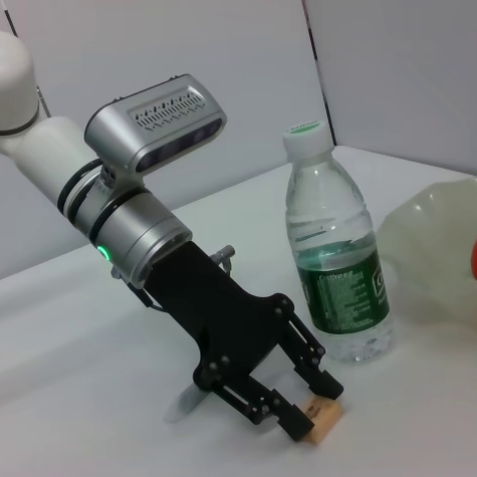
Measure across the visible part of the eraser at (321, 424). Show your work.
Real size ≈ 3.2 cm
Edge pixels: (319, 444), (326, 398)
Size in pixels = √((326 − 319)² + (444 − 398)²) = 47 px
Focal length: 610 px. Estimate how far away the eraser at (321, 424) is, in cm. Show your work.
Distance = focal length × real size ÷ size in pixels = 610 × 3.2 ÷ 47 = 41.5 cm
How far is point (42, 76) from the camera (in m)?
0.821
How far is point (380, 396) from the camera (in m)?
0.417
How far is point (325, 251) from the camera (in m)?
0.422
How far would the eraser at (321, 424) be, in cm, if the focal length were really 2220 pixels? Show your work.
Distance = focal length × real size ÷ size in pixels = 2220 × 3.2 ÷ 47 = 151.1 cm
